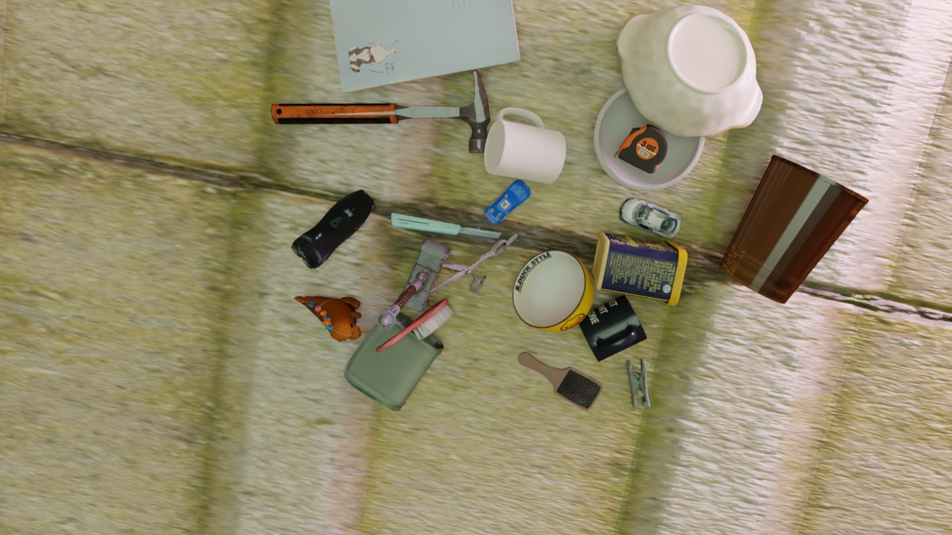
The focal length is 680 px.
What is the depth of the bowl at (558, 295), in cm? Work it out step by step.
Edges: (512, 291), (594, 291)
Physical size: about 11.8 cm
Size in pixels = 594 - 512 = 82 px
Depth = focal length * physical size / size in pixels = 680 * 11.8 / 82 = 97.9 cm
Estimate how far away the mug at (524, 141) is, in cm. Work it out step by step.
Edges: (484, 145), (566, 145)
Physical size: about 11.3 cm
Size in pixels = 566 - 484 = 82 px
Depth = focal length * physical size / size in pixels = 680 * 11.3 / 82 = 93.7 cm
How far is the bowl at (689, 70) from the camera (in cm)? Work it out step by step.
Edges: (621, 70), (756, 70)
Physical size: about 17.7 cm
Size in pixels = 756 - 621 = 135 px
Depth = focal length * physical size / size in pixels = 680 * 17.7 / 135 = 89.2 cm
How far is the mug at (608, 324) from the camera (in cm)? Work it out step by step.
Edges: (586, 339), (636, 314)
Physical size: about 8.0 cm
Size in pixels = sqrt((636 - 586)^2 + (339 - 314)^2) = 56 px
Depth = focal length * physical size / size in pixels = 680 * 8.0 / 56 = 97.1 cm
